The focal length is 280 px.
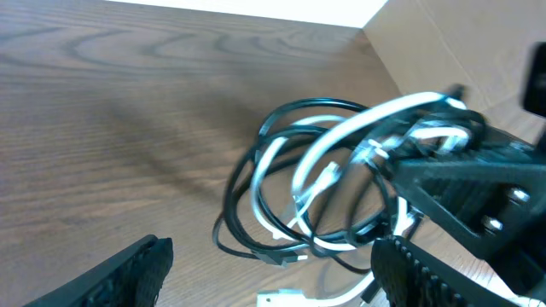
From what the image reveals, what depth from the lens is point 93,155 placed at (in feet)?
1.131

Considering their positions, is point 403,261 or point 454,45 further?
point 454,45

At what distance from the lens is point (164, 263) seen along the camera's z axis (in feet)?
0.331

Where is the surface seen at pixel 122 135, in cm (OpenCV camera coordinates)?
(-20.6, -2.5, 37.3)

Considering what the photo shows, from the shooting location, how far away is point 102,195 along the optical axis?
0.332 meters

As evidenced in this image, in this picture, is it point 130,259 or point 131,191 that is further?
point 131,191

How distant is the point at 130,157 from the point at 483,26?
2.620 feet

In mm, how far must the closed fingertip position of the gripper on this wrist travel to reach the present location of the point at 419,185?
100

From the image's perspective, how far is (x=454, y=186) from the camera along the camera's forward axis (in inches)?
5.91

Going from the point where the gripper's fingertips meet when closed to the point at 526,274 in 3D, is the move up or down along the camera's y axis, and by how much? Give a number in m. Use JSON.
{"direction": "down", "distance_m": 0.030}

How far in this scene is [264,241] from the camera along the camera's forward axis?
1.356ft

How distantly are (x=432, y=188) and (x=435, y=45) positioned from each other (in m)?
0.744

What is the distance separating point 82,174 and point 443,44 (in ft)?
2.752

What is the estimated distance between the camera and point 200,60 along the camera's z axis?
497mm

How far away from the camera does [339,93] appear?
67.5 centimetres

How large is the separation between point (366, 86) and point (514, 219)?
25.91 inches

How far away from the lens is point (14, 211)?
0.937 ft

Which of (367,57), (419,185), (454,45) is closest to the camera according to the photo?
(419,185)

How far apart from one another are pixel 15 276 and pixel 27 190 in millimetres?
87

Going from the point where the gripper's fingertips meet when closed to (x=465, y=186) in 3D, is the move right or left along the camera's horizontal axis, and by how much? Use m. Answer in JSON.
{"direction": "right", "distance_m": 0.104}

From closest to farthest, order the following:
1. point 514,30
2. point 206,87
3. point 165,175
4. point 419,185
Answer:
point 419,185
point 165,175
point 206,87
point 514,30

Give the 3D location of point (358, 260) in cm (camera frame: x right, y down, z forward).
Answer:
(14.8, 18.9, 48.7)

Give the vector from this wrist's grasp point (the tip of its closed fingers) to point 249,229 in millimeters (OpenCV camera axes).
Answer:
(-37, 79, 315)

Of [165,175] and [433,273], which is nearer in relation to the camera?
[433,273]

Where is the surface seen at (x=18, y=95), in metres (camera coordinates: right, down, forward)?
(-0.309, -0.070, 0.331)

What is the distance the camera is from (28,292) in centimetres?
26.6

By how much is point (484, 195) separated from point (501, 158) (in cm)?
2.2
